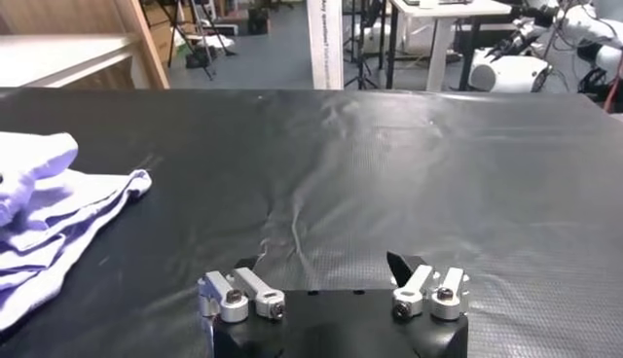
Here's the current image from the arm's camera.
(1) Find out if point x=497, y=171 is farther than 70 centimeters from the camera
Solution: no
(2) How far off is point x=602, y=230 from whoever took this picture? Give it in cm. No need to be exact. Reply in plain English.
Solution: The camera is separated from point x=602, y=230 by 28 centimeters.
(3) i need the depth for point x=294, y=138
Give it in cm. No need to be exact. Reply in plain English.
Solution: Along the camera's viewing axis, point x=294, y=138 is 44 centimeters out.
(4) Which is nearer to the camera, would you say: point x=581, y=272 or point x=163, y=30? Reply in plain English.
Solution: Of point x=581, y=272 and point x=163, y=30, the camera is closer to point x=581, y=272.
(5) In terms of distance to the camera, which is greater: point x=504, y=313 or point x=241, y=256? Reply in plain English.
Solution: When point x=504, y=313 and point x=241, y=256 are compared by camera distance, the farther is point x=241, y=256.
